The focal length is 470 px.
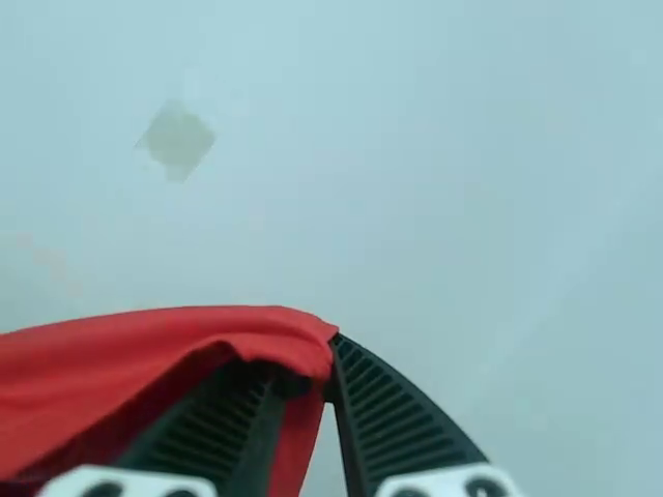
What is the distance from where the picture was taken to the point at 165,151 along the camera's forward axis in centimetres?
50.6

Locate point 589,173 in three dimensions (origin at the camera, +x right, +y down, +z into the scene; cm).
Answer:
(25.1, -7.7, 47.6)

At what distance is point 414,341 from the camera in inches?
20.15

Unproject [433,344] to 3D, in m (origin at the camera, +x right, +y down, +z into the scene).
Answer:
(0.100, 0.104, 0.511)

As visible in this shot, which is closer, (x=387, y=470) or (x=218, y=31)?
(x=387, y=470)

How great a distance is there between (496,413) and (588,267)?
185 millimetres

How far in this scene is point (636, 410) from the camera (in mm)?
486

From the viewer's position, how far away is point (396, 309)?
0.51 m

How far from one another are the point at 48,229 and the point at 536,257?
525mm

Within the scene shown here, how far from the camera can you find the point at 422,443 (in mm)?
87

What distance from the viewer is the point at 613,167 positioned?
472 mm

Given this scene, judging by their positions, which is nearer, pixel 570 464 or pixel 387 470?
pixel 387 470

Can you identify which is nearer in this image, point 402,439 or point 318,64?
point 402,439

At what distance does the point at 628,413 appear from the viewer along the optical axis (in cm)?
48.8

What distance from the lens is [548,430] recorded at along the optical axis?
0.51m

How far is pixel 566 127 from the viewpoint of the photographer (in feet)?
1.55

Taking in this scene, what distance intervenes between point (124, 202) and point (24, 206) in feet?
0.35

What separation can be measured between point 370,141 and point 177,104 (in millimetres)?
210

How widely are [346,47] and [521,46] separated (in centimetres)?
17.5

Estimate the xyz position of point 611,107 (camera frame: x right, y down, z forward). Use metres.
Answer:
(0.266, -0.140, 0.463)

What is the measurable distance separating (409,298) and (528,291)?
12.5cm
